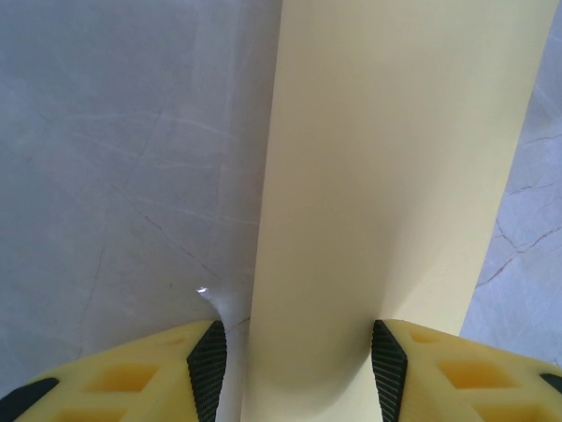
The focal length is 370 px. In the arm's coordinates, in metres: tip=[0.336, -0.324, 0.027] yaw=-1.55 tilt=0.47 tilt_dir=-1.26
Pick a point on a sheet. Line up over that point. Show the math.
Sheet: at (402, 159)
Where the gripper would land: (290, 328)
Gap right in the image: about 0.032 m
Gap up in the image: about 0.041 m
Image right, in the arm's axes = (cos(yaw), sin(yaw)) = (cos(-1.55), sin(-1.55)) = (0.021, -1.000)
Image up, in the arm's axes = (-sin(yaw), cos(yaw)) = (1.000, 0.021)
Move = gap right * image right + gap up * image up = 0.032 * (0.021, -1.000) + 0.041 * (1.000, 0.021) = (0.042, -0.031) m
New position = tip + move = (0.336, -0.324) + (0.042, -0.031) = (0.378, -0.355) m
Distance to move = sqrt(0.042^2 + (-0.031)^2) = 0.052 m
Already lined up (within 0.02 m)? 0.052 >= 0.02, so no
